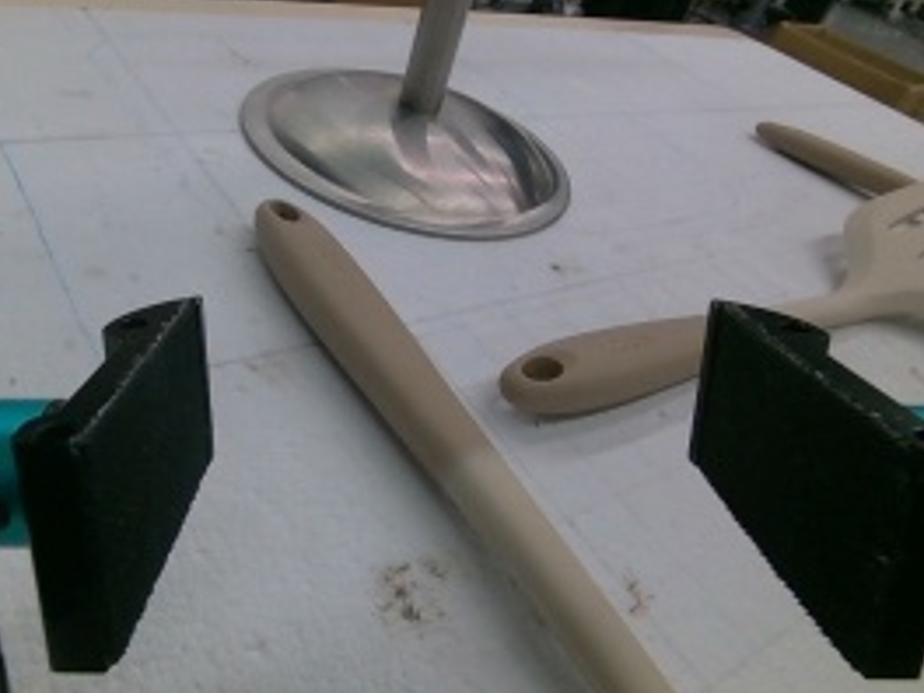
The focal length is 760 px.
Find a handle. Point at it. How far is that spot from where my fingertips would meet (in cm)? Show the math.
Where the fingertips would meet: at (446, 364), depth ≈ 11.4 cm
Handle: at (362, 334), depth ≈ 20.5 cm
Ahead = object depth - fingertip depth = 20.5 - 11.4 = 9.1 cm
Right of the fingertips ≈ -1.5 cm
Down from the fingertips ≈ -0.2 cm
Straight-line distance = √(ahead² + right² + down²) = √(9.1² + (-1.5)² + (-0.2)²) = 9.2 cm
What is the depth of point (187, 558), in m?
0.159
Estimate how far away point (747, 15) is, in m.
3.426
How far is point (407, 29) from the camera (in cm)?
46.9
